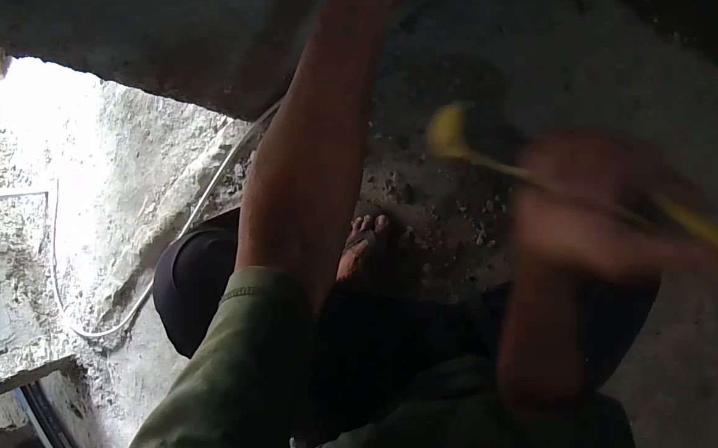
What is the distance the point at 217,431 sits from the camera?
0.164 meters

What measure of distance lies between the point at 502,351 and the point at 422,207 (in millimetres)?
457

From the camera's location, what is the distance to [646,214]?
0.153m

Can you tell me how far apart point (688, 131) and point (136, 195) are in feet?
4.510

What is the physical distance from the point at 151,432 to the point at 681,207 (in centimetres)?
30.8

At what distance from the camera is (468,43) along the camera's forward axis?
712 mm

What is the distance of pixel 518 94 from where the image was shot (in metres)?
0.683

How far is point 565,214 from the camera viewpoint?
0.615ft

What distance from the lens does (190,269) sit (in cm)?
31.8

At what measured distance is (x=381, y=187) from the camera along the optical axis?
0.761 m

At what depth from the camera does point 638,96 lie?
1.985 feet

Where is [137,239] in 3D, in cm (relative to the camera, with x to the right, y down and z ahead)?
(-58.3, 2.5, 88.3)

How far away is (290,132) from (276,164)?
0.025m

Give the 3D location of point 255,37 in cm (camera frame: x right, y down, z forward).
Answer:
(-15.4, -28.0, 50.4)

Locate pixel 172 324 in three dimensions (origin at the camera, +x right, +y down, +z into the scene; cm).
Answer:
(-17.9, 9.1, 32.3)

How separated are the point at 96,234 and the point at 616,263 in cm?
124.5

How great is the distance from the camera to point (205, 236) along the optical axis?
1.123 feet
